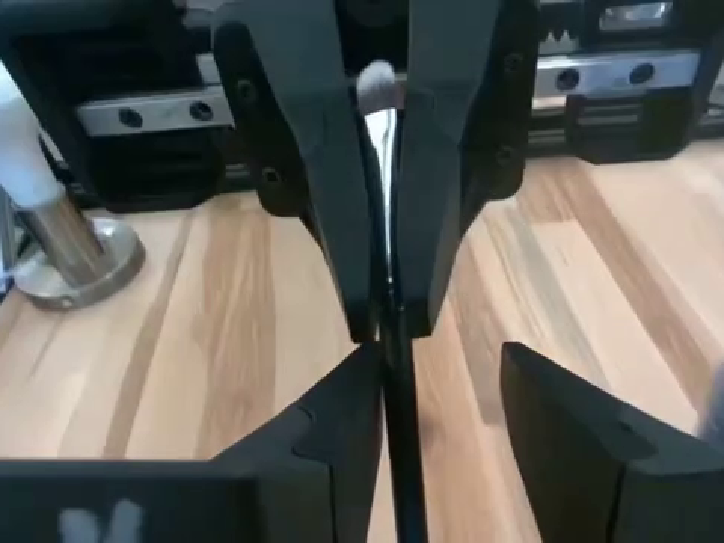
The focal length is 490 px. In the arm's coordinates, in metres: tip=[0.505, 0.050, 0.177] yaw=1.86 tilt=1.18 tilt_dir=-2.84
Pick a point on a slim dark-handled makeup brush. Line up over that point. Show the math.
Slim dark-handled makeup brush: at (391, 168)
Spot straight below the gripper: (443, 356)
Offset right in the picture ≈ -0.011 m
Offset up in the picture ≈ 0.023 m
Picture right, in the arm's axes = (cos(yaw), sin(yaw)) = (cos(1.86), sin(1.86)) = (-0.285, 0.958)
Picture up, in the arm's axes = (-sin(yaw), cos(yaw)) = (-0.958, -0.285)
Move = offset right × picture right + offset up × picture up = -0.011 × (-0.285, 0.958) + 0.023 × (-0.958, -0.285) = (-0.019, -0.017) m
New position = tip + move = (0.505, 0.050) + (-0.019, -0.017) = (0.486, 0.033) m
Distance to move = √((-0.019)² + (-0.017)²) = 0.025 m
Already lined up (within 0.02 m)? 0.025 ≥ 0.02, so no
